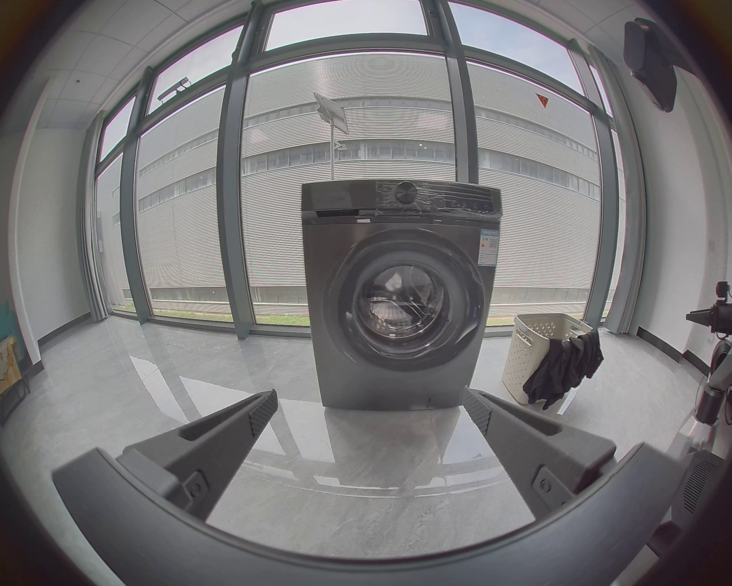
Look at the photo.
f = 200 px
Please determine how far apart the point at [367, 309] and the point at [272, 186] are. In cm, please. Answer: 107.0 cm
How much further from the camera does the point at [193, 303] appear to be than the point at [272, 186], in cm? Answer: 27.6 cm
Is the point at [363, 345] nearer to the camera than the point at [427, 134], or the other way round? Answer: The point at [363, 345]
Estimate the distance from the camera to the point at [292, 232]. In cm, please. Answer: 119.2 cm
